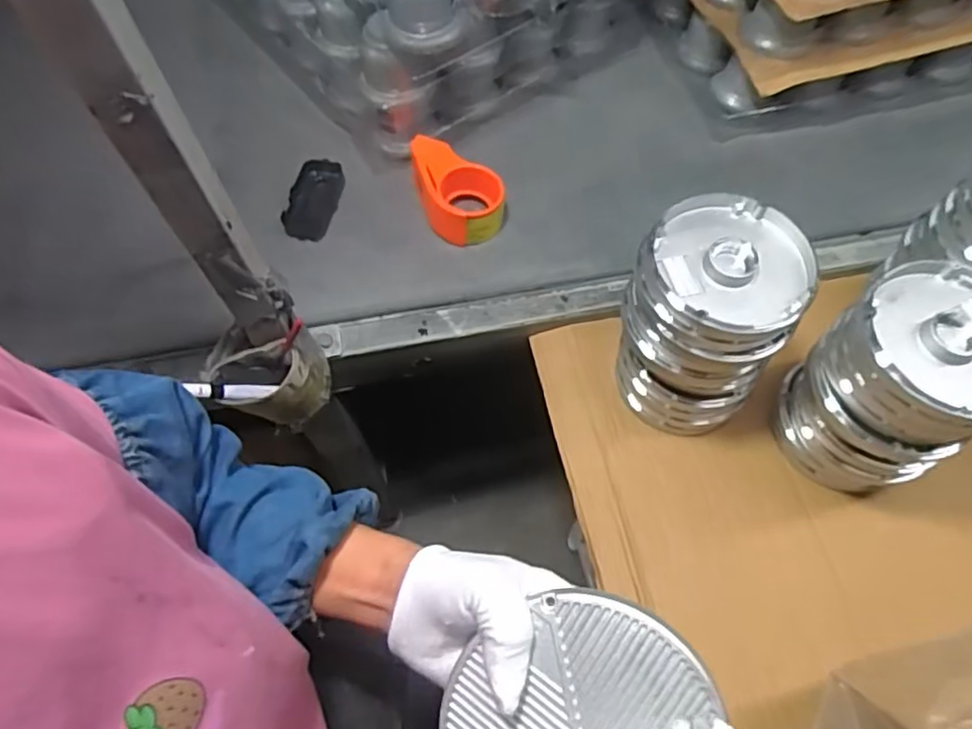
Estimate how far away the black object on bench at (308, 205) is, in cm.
82.1
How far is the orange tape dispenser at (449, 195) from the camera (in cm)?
79.9
